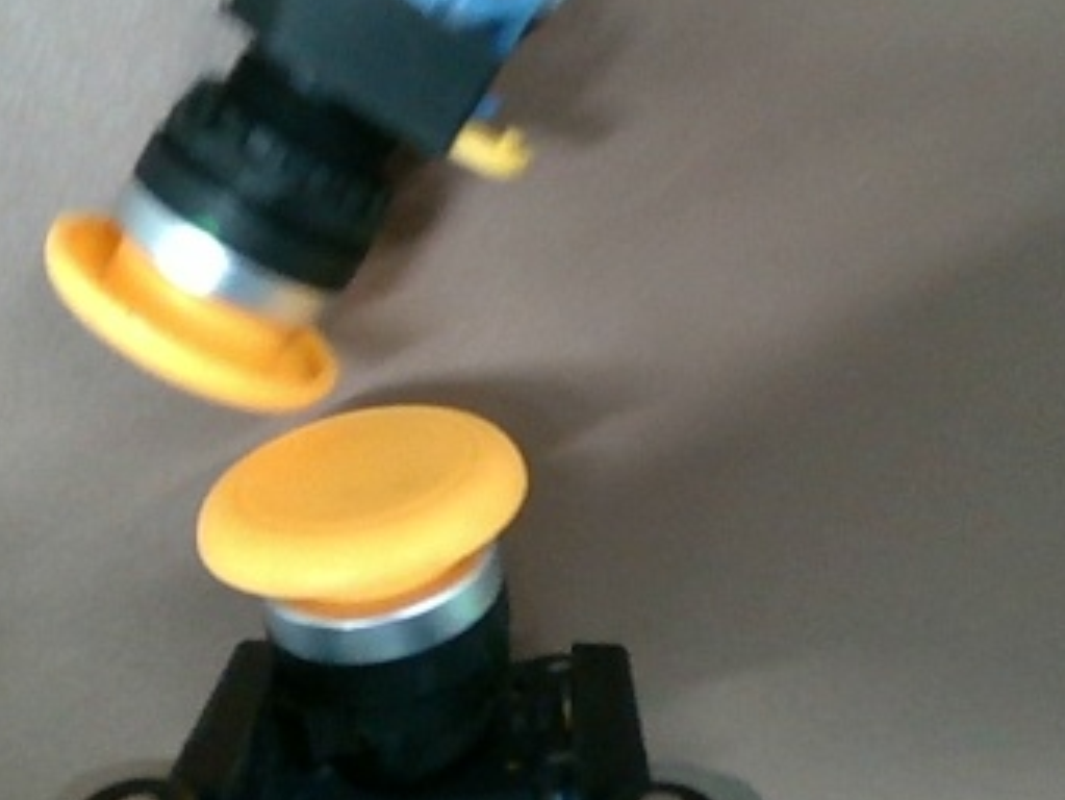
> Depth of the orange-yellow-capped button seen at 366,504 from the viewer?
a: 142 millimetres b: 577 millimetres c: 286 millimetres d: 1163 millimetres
a
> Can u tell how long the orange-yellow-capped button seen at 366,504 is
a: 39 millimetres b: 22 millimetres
a
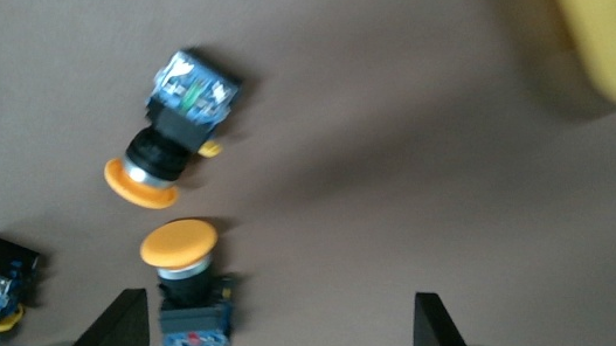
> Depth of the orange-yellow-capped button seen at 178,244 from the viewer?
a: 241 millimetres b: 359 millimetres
a
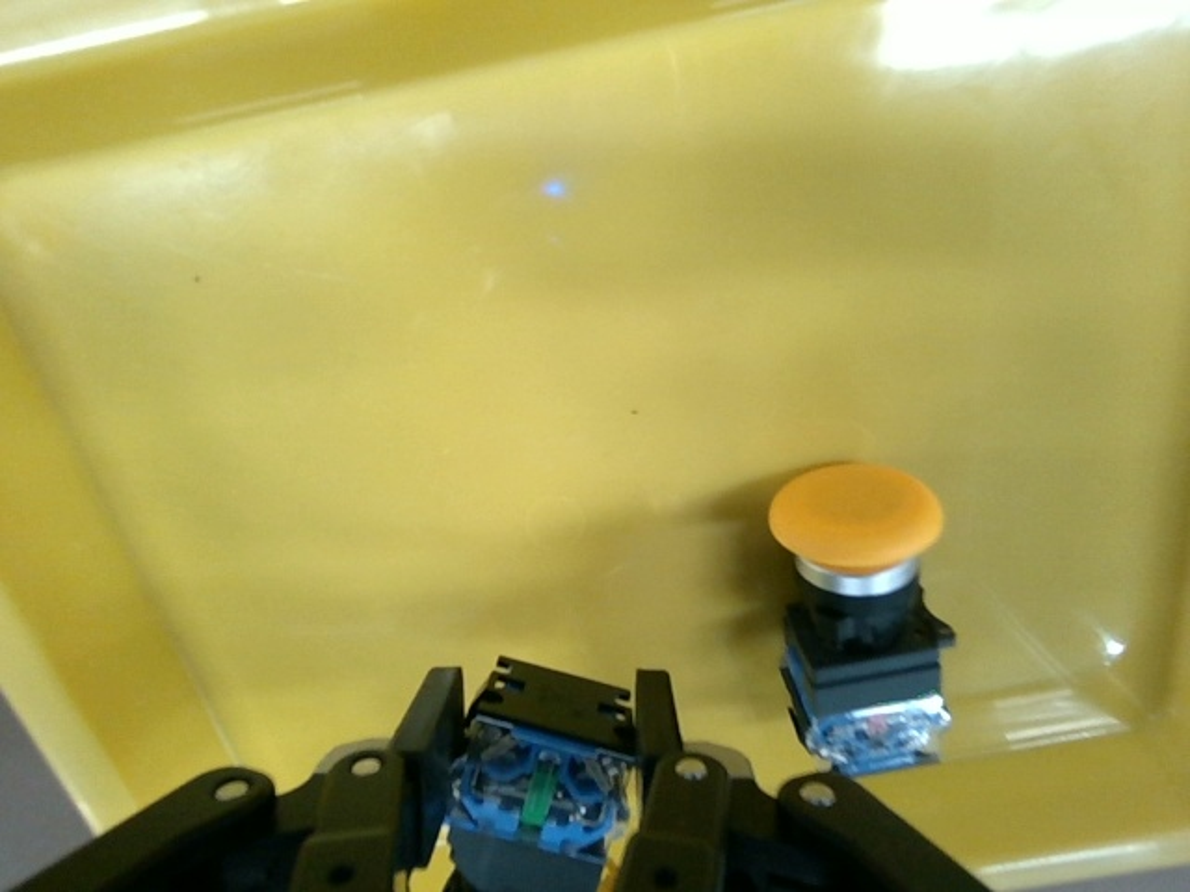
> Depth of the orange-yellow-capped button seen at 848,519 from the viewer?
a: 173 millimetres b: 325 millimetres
a
